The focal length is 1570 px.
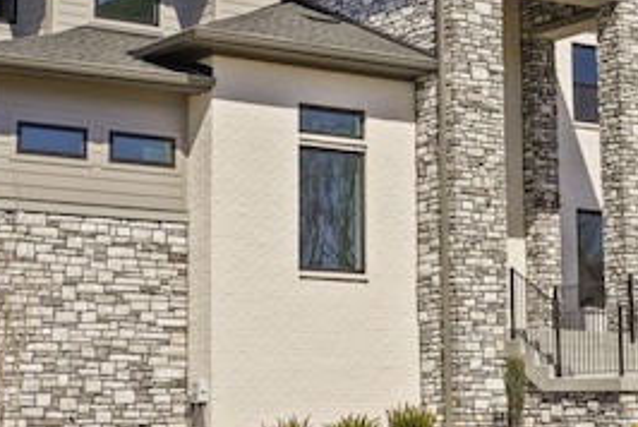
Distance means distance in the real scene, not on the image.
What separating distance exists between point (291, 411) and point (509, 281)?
4028mm

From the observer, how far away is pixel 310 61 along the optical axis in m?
21.3

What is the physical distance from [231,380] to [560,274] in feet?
20.3

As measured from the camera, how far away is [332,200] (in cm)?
2148

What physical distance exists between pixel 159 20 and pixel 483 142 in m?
5.82

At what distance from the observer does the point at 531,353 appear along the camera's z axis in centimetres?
2134

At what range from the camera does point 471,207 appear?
21.5m

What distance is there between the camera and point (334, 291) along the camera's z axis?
2120 cm

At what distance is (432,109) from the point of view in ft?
71.6

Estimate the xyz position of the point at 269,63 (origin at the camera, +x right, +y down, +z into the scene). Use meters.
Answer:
(-0.66, -2.02, 21.14)

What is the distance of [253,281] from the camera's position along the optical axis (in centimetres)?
2067

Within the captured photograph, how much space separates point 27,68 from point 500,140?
6584mm

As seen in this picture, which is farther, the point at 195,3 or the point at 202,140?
the point at 195,3

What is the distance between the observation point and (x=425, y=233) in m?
21.8

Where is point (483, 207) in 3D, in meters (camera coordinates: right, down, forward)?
(2.26, -0.08, 21.63)

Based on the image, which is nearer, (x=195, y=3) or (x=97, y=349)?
(x=97, y=349)

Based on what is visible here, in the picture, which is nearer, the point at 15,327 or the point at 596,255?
the point at 15,327

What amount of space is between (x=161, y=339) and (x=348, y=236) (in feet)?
9.57

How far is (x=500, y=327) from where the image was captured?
21488 millimetres

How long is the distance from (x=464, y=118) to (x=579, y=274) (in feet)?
14.0

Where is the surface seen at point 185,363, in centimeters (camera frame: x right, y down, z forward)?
(-172, 194, 2071)
